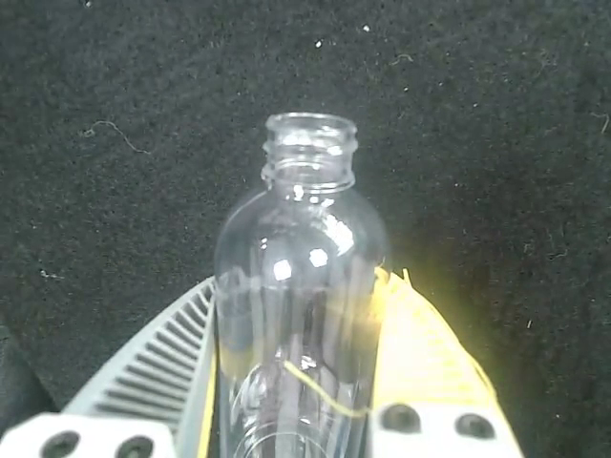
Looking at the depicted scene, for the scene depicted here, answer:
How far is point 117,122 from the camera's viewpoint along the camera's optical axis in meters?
0.144

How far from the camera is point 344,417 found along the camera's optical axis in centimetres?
10.8

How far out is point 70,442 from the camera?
2.78 inches

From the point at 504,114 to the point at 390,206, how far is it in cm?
4.6

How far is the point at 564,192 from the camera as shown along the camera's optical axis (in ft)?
0.475

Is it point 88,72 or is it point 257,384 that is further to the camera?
point 88,72

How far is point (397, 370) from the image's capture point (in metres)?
0.092

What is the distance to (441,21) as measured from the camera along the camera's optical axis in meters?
0.133

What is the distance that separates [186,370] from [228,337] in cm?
2.1

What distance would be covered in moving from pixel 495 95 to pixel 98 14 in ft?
0.415

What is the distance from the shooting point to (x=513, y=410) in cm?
16.8

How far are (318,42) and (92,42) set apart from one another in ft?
0.234

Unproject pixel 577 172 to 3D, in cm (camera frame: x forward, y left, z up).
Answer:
(14.3, -9.3, 1.7)

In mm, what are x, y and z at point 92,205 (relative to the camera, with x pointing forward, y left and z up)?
(152, 70, 6)

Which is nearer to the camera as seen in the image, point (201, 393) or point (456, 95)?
point (201, 393)

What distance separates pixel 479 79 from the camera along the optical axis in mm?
136

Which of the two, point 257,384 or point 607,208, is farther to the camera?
point 607,208
